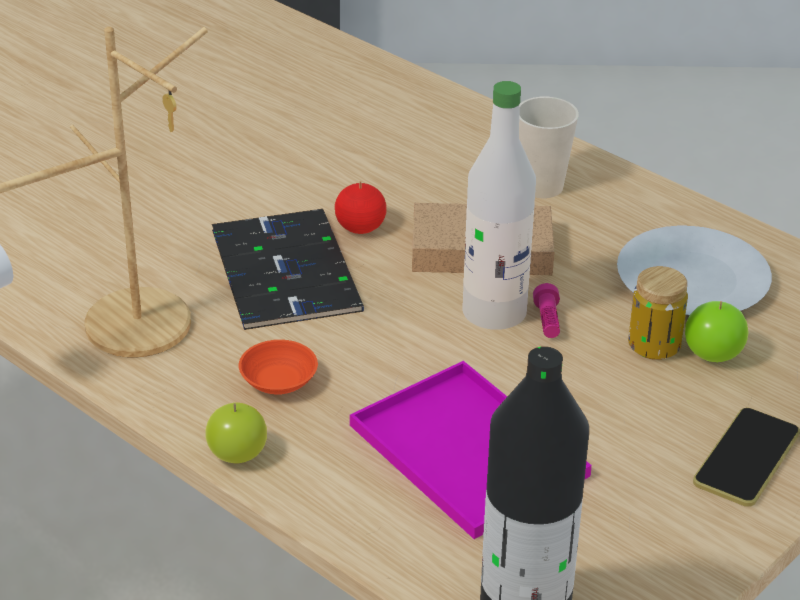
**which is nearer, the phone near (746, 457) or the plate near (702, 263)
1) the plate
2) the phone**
2

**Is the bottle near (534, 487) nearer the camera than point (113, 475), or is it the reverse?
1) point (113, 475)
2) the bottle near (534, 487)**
2

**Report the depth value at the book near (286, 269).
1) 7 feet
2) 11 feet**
1

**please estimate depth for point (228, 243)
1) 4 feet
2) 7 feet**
2

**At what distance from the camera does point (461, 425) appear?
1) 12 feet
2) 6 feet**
2

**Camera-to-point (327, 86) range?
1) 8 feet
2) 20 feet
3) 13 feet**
1

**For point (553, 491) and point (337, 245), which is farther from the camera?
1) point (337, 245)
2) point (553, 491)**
1

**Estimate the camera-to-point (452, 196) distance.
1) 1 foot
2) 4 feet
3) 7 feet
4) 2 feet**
3

